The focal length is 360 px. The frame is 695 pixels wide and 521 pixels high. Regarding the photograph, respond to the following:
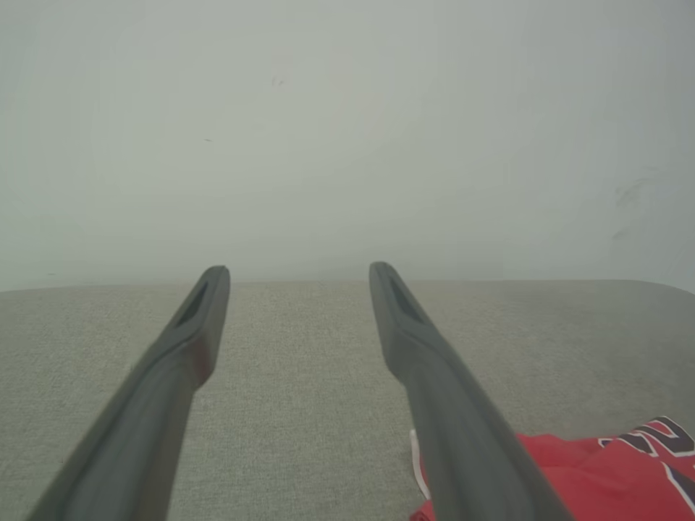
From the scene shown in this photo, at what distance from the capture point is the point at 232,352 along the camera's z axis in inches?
12.72

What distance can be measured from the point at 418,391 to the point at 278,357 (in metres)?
0.270

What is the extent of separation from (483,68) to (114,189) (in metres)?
0.617

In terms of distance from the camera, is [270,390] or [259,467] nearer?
[259,467]

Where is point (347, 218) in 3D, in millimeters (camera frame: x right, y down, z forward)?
(1, -75, 631)

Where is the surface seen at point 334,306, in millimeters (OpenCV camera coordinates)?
(-16, 53, 421)

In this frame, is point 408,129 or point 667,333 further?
point 408,129

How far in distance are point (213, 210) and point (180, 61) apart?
0.735ft

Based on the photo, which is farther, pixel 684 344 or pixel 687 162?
pixel 687 162

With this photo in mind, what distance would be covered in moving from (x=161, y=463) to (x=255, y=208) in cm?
55.4

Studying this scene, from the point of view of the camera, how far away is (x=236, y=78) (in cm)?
49.7

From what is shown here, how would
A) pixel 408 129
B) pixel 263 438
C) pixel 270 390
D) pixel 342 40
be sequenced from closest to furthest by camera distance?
pixel 263 438
pixel 270 390
pixel 342 40
pixel 408 129

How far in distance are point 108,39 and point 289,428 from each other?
0.541 metres

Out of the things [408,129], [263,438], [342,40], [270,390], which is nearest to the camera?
[263,438]

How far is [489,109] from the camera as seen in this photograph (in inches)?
23.85

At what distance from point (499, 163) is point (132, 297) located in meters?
0.622

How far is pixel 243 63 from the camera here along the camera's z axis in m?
0.491

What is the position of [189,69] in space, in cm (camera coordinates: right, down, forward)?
(-22.4, -27.4, 47.8)

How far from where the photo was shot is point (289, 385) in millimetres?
295

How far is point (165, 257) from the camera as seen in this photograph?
58.8 cm

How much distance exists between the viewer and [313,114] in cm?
54.3

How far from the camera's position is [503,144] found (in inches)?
25.16

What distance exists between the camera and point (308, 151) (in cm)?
56.5
